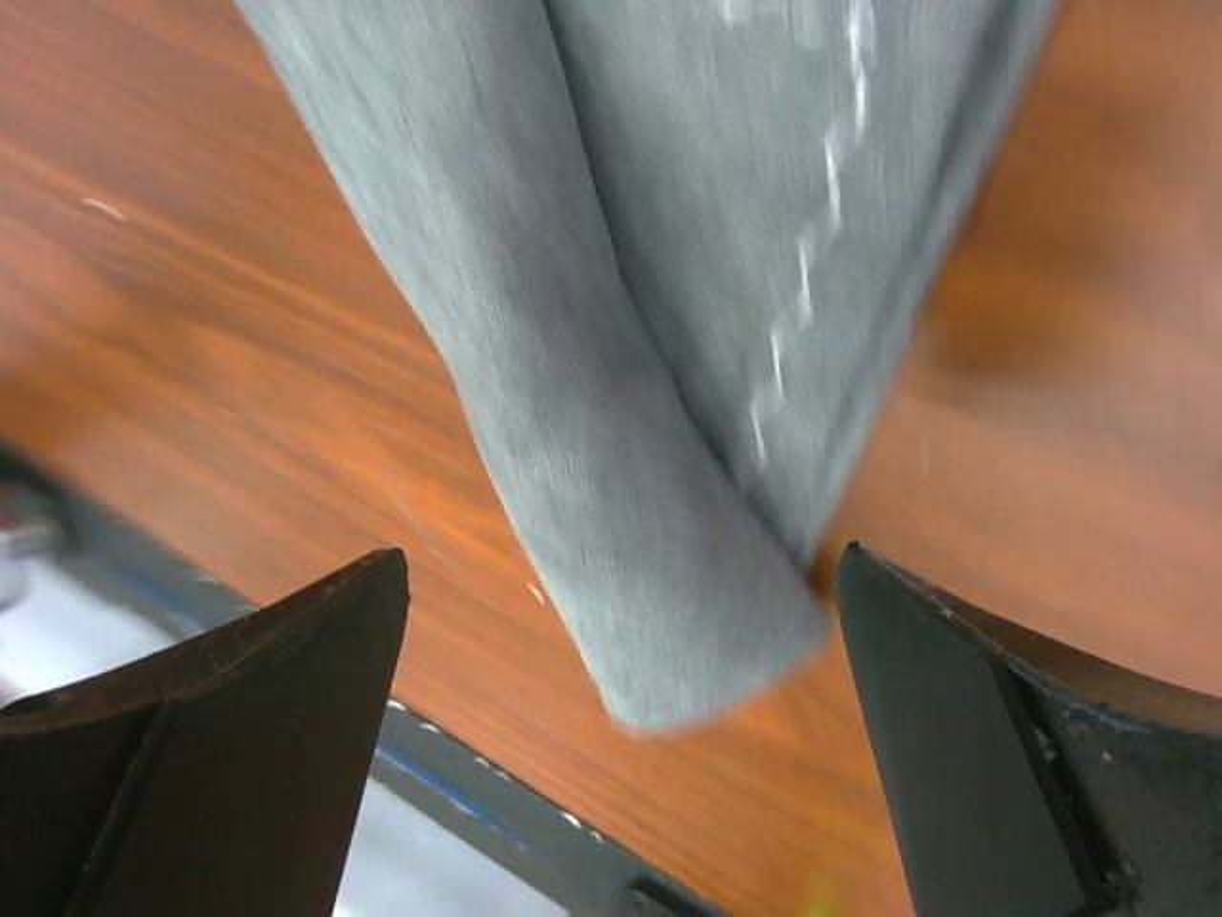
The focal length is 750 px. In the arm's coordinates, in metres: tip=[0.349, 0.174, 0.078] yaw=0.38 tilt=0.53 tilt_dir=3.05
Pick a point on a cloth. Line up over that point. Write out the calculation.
Cloth: at (663, 220)
Where the gripper would land: (735, 409)
Gap right in the picture ≈ -0.023 m
Gap up in the picture ≈ 0.046 m
Picture right, in the arm's axes = (cos(yaw), sin(yaw)) = (cos(0.38), sin(0.38)) = (0.929, 0.371)
Picture up, in the arm's axes = (-sin(yaw), cos(yaw)) = (-0.371, 0.929)
Move = gap right · picture right + gap up · picture up = -0.023 · (0.929, 0.371) + 0.046 · (-0.371, 0.929) = (-0.038, 0.034) m
Goal = tip + move = (0.349, 0.174) + (-0.038, 0.034) = (0.311, 0.208) m
Length of the move = √((-0.038)² + 0.034²) = 0.051 m
Lined up before moving (within 0.02 m)? 0.051 ≥ 0.02, so no
